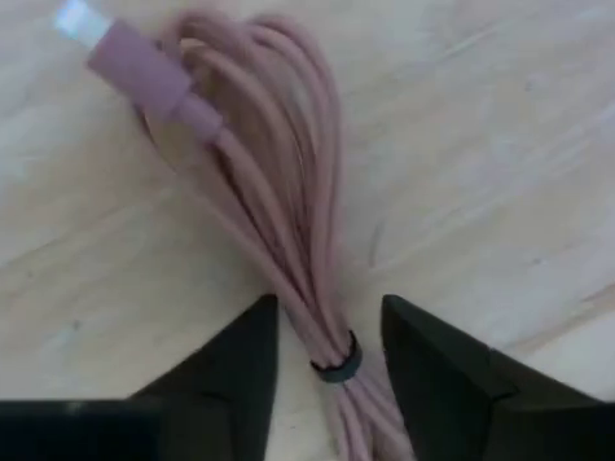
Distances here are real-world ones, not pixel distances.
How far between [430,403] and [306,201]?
0.147ft

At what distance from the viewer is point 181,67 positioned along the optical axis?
7.3 cm

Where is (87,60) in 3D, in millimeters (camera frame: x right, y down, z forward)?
(-35, -27, 64)

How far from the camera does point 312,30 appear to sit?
0.248 ft

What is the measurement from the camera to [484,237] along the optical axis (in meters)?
0.104

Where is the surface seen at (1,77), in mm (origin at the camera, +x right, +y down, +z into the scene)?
(-51, -26, 67)

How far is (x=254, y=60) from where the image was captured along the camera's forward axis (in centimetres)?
7.5

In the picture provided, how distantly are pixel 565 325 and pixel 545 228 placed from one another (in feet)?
0.109

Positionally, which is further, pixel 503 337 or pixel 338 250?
pixel 503 337

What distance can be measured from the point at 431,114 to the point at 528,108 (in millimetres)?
24

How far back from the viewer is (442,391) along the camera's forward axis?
0.073 metres

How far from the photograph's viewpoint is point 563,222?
0.357 feet

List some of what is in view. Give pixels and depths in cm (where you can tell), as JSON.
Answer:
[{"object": "bundled pink cable", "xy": [260, 193]}, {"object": "wooden desk", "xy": [544, 154], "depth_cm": 10.1}]

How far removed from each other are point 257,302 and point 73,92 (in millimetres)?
56

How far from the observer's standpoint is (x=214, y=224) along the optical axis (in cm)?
8.1

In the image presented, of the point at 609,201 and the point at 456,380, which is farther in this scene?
the point at 609,201

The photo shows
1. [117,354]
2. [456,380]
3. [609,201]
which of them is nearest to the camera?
[456,380]

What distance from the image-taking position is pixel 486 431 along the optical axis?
0.197ft
